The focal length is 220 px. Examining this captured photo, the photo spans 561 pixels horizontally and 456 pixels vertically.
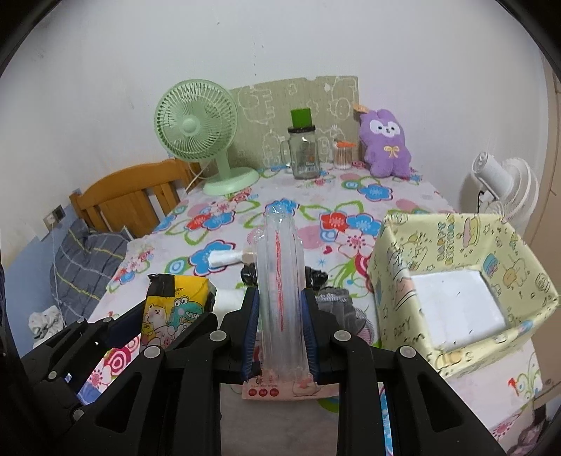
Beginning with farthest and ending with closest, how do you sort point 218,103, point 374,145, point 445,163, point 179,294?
point 445,163 > point 374,145 > point 218,103 > point 179,294

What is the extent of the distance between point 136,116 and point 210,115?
475mm

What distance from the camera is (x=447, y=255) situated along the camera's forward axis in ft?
0.68

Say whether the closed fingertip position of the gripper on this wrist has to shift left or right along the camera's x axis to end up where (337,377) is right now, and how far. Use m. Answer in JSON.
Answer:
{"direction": "right", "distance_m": 0.020}

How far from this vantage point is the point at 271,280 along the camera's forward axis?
121mm

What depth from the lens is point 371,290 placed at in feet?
0.82

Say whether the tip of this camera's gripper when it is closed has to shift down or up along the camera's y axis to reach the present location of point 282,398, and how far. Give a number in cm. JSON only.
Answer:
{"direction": "down", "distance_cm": 10.7}

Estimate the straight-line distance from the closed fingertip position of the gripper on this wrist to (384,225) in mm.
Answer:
130

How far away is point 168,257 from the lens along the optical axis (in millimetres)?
374

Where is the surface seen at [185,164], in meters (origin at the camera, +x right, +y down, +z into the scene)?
(-0.321, -0.262, 0.664)

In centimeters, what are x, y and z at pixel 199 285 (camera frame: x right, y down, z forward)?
(-5.2, 2.9, 13.4)

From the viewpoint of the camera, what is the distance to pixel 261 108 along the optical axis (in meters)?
0.58

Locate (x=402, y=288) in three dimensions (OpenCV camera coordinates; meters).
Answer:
(0.092, 0.036, 0.140)

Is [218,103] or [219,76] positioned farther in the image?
[219,76]

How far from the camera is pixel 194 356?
6.5 centimetres

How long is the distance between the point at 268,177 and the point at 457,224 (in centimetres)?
51.5

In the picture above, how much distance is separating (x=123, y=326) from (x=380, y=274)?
230 millimetres

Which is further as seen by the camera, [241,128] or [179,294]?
[241,128]

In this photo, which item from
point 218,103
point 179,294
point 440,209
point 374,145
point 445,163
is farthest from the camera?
point 445,163

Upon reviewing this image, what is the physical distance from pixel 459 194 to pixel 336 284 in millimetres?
774

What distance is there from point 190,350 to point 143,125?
872 millimetres

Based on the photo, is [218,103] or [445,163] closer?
[218,103]

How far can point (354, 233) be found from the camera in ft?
1.13

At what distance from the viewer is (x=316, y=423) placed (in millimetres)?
140

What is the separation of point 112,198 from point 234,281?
927 millimetres

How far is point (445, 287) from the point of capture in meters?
0.21

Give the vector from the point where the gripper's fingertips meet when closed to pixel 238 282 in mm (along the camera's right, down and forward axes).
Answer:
(-59, 24, 171)
